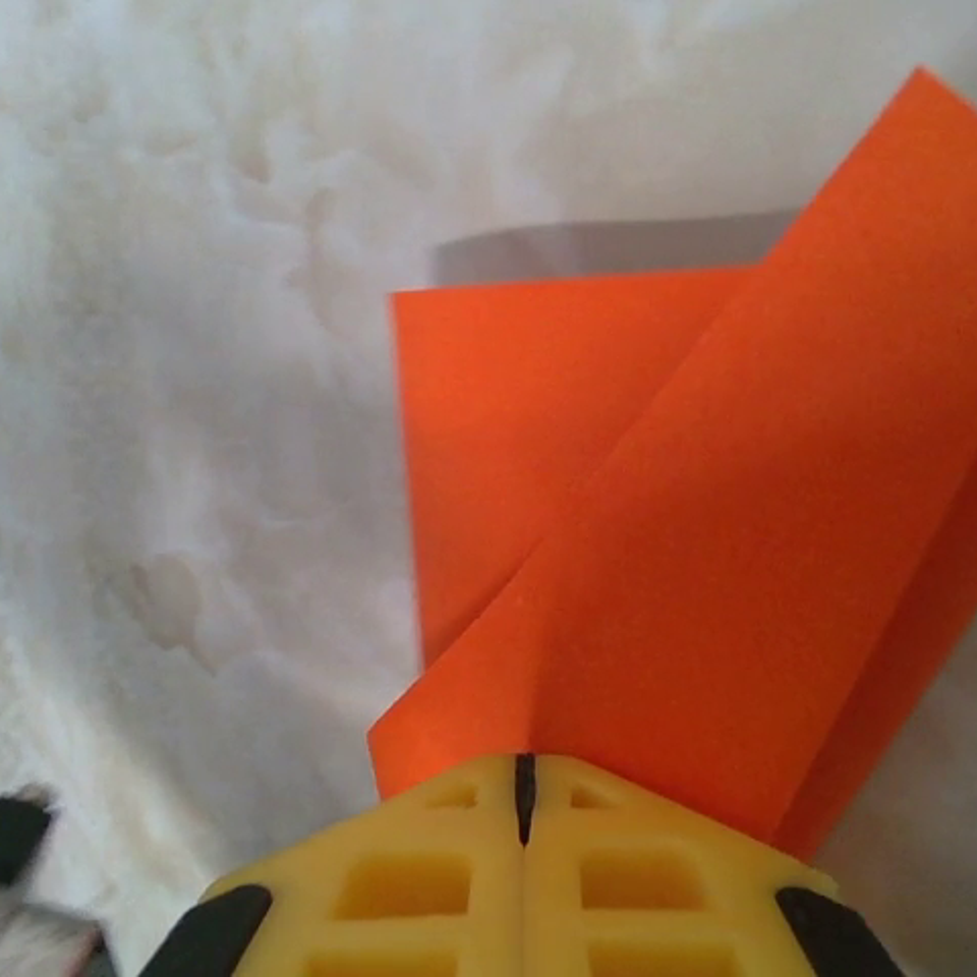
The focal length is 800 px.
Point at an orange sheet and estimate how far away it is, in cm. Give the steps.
Pixel: (693, 619)
Opposite edges: (640, 417), (886, 621)
Apparent size = √((886 − 640)² + (621 − 417)²) = 320 px
Actual size ≈ 2.8 cm
Distance = focal length × actual size / apparent size = 800 × 2.8 / 320 = 7.0 cm
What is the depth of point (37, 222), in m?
0.216
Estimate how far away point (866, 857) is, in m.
0.083
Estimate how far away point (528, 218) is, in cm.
10.0
